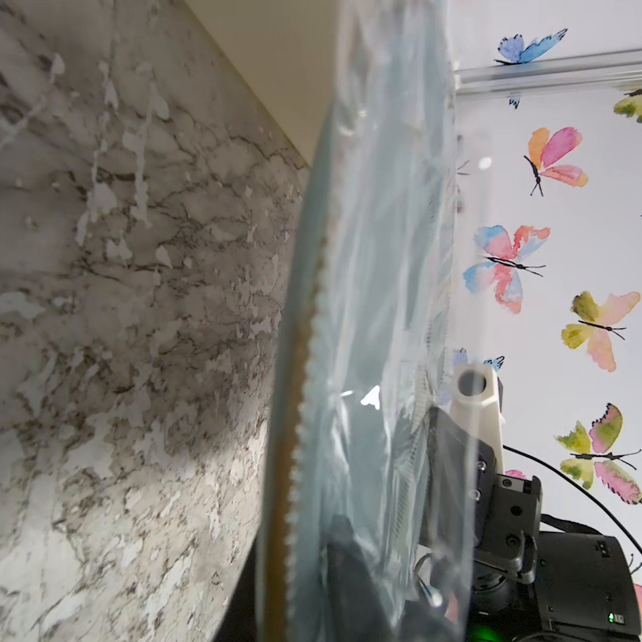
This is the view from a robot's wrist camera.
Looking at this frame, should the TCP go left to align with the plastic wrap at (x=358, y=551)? No.
